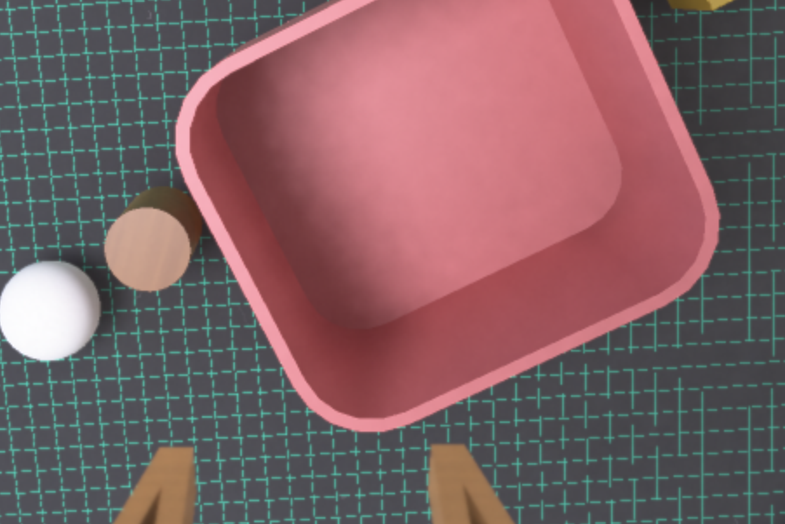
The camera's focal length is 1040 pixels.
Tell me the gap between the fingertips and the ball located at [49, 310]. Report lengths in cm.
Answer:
21.1 cm
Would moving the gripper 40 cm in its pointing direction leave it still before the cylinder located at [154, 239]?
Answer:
No
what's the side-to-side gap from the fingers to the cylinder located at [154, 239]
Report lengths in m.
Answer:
0.047 m to the left
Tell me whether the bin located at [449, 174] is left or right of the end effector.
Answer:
Right
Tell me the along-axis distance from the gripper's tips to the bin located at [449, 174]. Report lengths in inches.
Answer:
8.1 in
